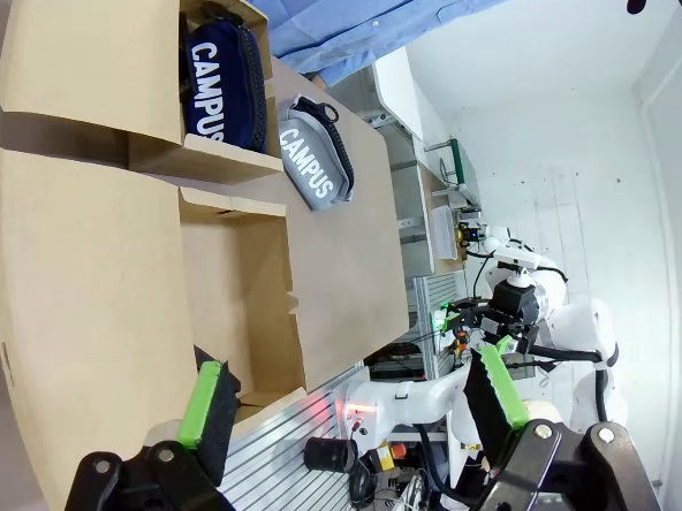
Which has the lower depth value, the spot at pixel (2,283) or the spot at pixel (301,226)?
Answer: The spot at pixel (2,283)
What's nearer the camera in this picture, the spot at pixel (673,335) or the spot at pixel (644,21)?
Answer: The spot at pixel (644,21)
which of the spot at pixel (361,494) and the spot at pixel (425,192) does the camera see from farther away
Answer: The spot at pixel (425,192)
